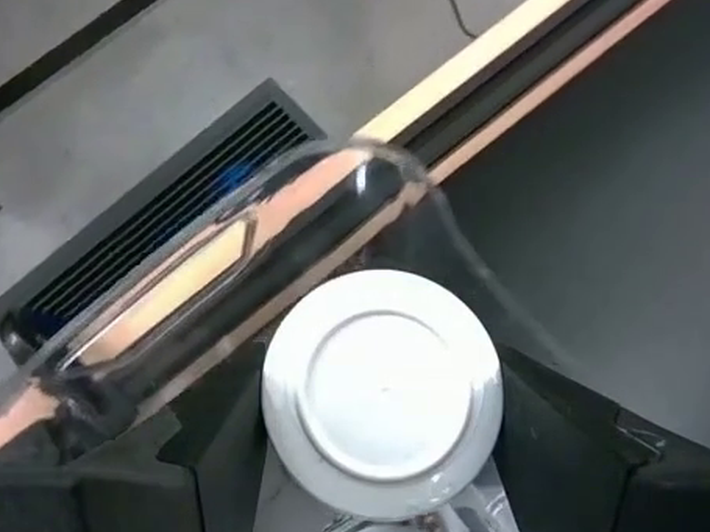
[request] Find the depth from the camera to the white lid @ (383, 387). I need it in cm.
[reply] The white lid @ (383, 387) has a depth from the camera of 9 cm.
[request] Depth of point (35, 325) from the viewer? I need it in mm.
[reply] The camera is separated from point (35, 325) by 229 mm.
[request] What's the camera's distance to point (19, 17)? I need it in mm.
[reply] Point (19, 17) lies at roughly 1340 mm from the camera.
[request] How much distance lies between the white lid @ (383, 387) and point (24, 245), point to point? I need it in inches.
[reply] Measured in 3D, the distance from the white lid @ (383, 387) to point (24, 245) is 54 in.
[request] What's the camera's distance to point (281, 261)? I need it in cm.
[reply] Point (281, 261) lies at roughly 23 cm from the camera.
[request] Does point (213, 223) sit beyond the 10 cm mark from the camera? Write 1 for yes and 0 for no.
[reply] 1
